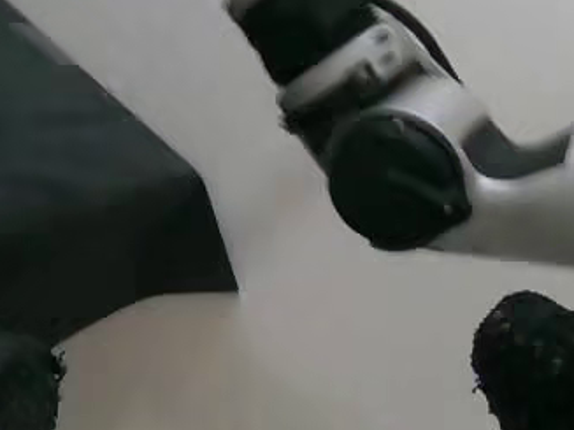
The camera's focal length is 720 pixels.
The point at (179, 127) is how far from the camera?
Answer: approximately 663 mm
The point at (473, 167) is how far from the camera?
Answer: approximately 297 mm
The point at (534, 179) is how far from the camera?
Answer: approximately 293 mm
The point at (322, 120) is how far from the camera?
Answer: approximately 323 mm
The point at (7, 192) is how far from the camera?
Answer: approximately 448 mm
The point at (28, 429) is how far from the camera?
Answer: approximately 81 mm
